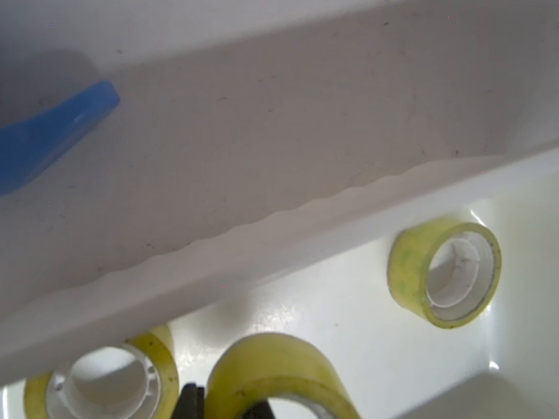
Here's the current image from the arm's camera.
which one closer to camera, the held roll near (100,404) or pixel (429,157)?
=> It looks like the held roll near (100,404) is nearer.
